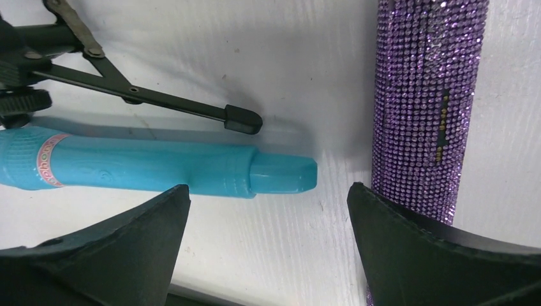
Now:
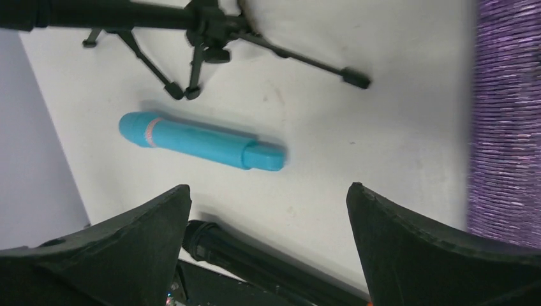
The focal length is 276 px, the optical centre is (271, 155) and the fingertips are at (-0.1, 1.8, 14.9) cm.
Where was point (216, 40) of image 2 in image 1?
[11, 86]
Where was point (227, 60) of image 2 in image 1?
[47, 105]
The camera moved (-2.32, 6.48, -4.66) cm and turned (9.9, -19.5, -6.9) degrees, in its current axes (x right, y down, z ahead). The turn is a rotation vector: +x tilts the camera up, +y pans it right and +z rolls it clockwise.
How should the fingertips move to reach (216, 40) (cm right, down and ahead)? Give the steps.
In image 1: (11, 86)
Lens distortion: small
Corrected for the turn = (11, 86) rotated by (-9.9, 19.5, 6.9) degrees = (159, 125)
Disparity in y = 125 - 40 = 85 px
Pixels from centre = 125 - 155 = -30 px
Depth = (focal length * move down - pixels from centre * move ahead) / disparity = (276 * 6.48 - (-30) * (-4.66)) / 85 = (1788.48 - 139.8) / 85 = 1648.68 / 85 = 19.4 cm
Right of the camera = (x - centre x) * depth / focal length = (216 - 271) * 19.4 / 276 = -3.9 cm
Down from the camera = (y - centre y) * depth / focal length = (40 - 155) * 19.4 / 276 = -8.1 cm
Offset = (right, down, depth) - fingertips = (-3.9, -8.1, 19.4) - (-0.1, 1.8, 14.9) = (-3.8, -9.9, 4.5) cm
Is that point where the fingertips would close? no
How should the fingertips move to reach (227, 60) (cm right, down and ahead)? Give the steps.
In image 1: (47, 105)
Lens distortion: small
Corrected for the turn = (47, 105) rotated by (-9.9, 19.5, 6.9) degrees = (179, 141)
Disparity in y = 141 - 60 = 81 px
Pixels from centre = 141 - 155 = -14 px
Depth = (focal length * move down - pixels from centre * move ahead) / disparity = (276 * 6.48 - (-14) * (-4.66)) / 81 = (1788.48 - 65.24) / 81 = 1723.24 / 81 = 21.3 cm
Right of the camera = (x - centre x) * depth / focal length = (227 - 271) * 21.3 / 276 = -3.4 cm
Down from the camera = (y - centre y) * depth / focal length = (60 - 155) * 21.3 / 276 = -7.3 cm
Offset = (right, down, depth) - fingertips = (-3.4, -7.3, 21.3) - (-0.1, 1.8, 14.9) = (-3.3, -9.1, 6.4) cm
Is that point where the fingertips would close? no
